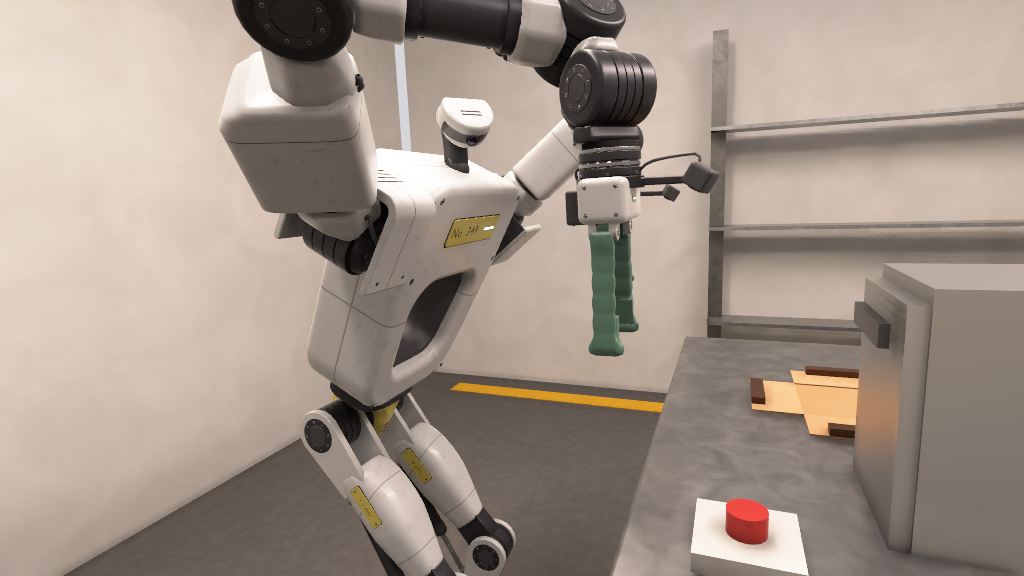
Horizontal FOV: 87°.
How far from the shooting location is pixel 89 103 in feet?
6.852

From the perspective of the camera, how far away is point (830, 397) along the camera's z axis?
1.112m

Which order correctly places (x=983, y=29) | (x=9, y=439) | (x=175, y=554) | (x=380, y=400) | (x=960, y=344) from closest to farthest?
(x=960, y=344) → (x=380, y=400) → (x=9, y=439) → (x=175, y=554) → (x=983, y=29)

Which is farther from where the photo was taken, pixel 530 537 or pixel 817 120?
pixel 817 120

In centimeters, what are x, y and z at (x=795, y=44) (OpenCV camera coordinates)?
(157.9, -135.6, 302.3)

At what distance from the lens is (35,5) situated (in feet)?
6.300

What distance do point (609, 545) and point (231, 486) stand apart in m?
1.831

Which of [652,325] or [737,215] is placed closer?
[737,215]

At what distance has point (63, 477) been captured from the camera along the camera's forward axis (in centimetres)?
203.8

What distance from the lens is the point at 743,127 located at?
2.939m

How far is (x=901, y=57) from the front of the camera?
285.7 centimetres

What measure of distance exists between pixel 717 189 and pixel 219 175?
8.727 feet

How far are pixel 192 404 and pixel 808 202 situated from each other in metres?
3.412

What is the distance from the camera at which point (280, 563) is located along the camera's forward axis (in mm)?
2062

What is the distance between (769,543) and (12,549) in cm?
248.2

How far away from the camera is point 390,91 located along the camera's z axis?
3.908 meters

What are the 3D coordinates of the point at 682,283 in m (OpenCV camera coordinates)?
(1.090, -0.029, 3.468)

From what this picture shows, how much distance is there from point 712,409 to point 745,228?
7.235 ft

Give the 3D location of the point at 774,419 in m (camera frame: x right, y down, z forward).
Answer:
(0.498, 0.250, 1.030)

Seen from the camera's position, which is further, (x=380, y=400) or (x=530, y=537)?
(x=530, y=537)

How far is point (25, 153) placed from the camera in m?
1.904

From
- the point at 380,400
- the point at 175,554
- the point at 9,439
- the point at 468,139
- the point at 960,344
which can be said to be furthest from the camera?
the point at 175,554

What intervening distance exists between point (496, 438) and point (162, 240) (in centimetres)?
191.0
